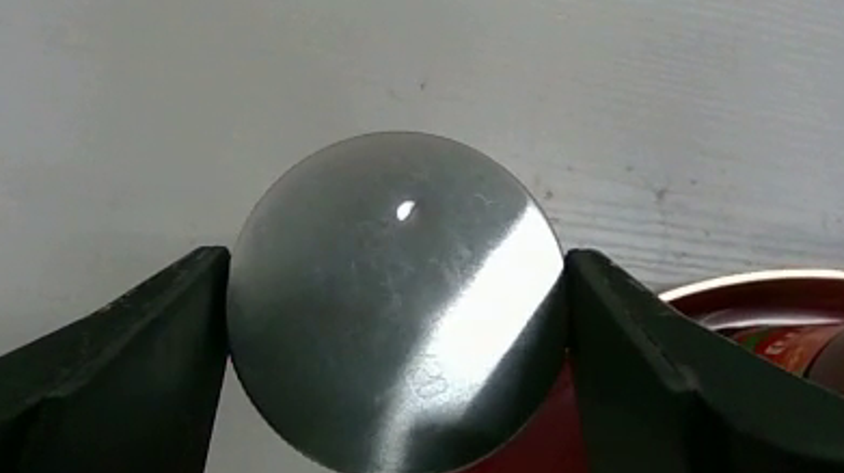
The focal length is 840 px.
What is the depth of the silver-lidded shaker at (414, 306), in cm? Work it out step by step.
True span ≈ 5.5 cm
Endpoints: (227, 306), (564, 306)
Span in pixels = 564 - 227 = 337 px
Distance from the camera = focal length · true span / span in pixels = 840 · 5.5 / 337 = 13.7 cm
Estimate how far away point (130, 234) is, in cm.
28.5
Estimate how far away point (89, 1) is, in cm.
29.9
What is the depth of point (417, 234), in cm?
13.7
